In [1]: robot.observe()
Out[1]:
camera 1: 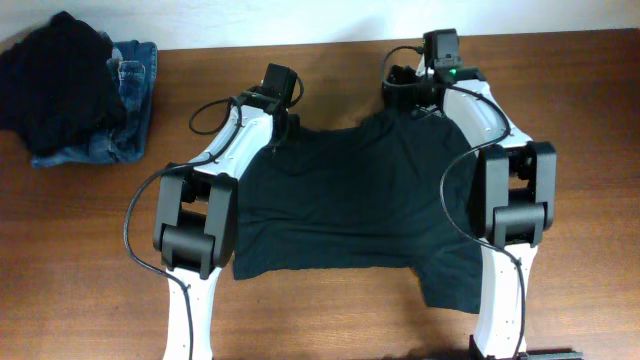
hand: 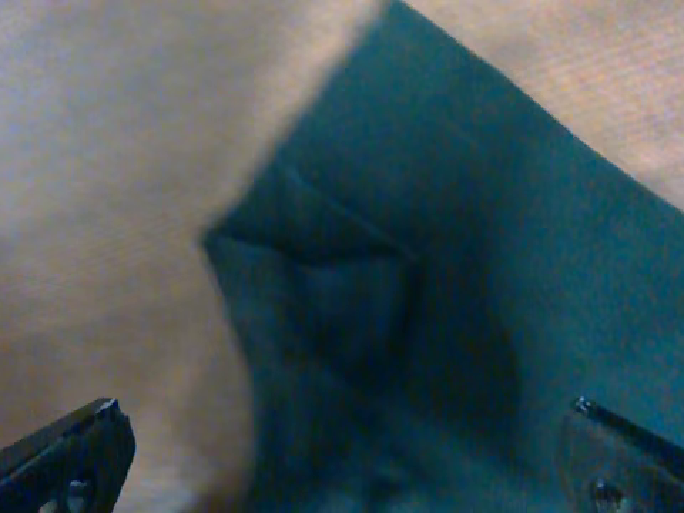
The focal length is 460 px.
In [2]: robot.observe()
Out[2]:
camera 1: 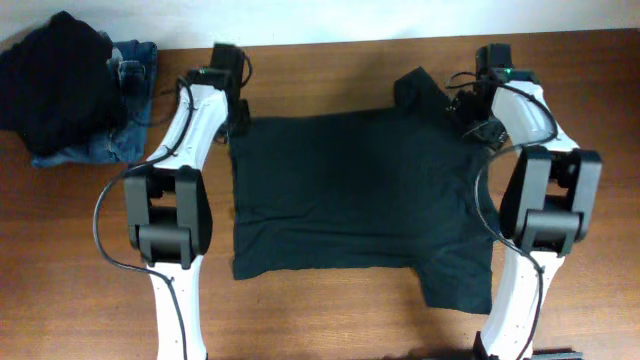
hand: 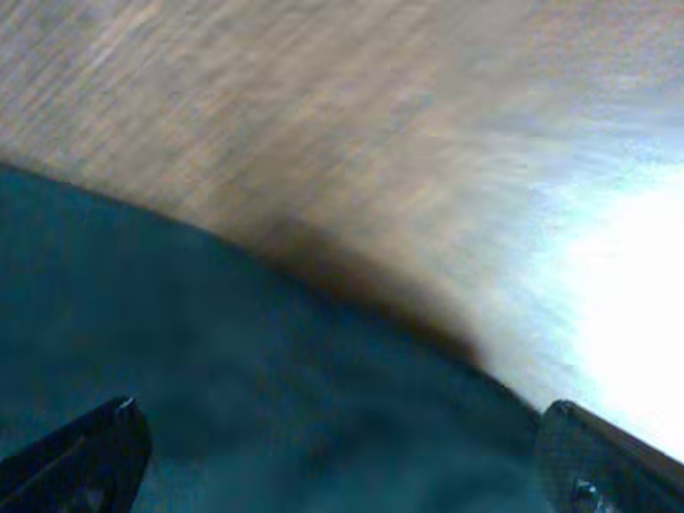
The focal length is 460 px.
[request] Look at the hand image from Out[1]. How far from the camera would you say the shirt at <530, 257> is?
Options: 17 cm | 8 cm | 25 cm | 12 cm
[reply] 12 cm
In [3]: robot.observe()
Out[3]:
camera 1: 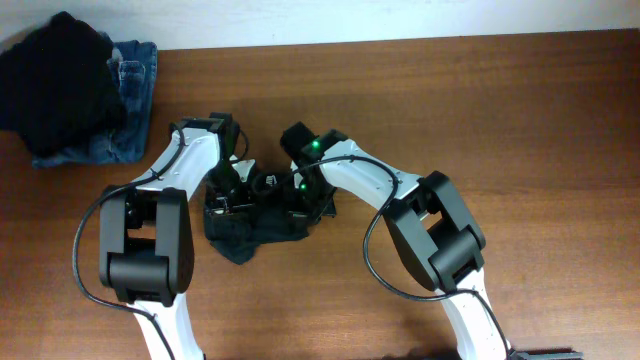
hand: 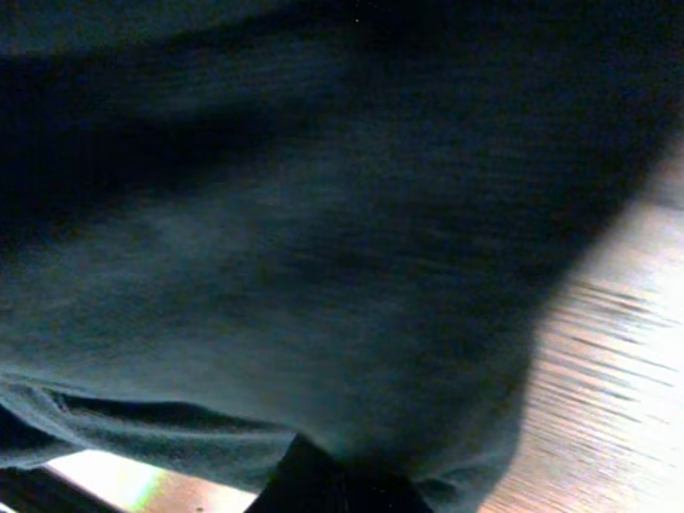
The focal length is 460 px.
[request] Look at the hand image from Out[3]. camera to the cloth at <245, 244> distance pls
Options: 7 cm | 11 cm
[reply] 7 cm
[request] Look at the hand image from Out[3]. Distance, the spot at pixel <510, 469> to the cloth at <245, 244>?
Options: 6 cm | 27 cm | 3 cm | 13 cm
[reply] 6 cm
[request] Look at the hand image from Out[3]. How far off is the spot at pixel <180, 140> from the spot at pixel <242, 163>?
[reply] 1 cm
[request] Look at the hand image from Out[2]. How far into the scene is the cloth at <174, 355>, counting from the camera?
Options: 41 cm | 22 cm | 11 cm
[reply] 11 cm
